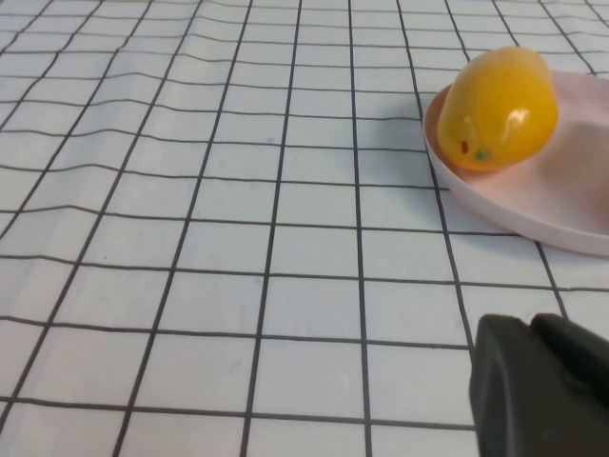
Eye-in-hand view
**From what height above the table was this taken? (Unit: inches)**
8.2

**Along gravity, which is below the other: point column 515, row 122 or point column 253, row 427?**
point column 253, row 427

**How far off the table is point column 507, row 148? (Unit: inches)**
1.4

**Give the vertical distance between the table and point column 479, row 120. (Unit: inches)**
1.8

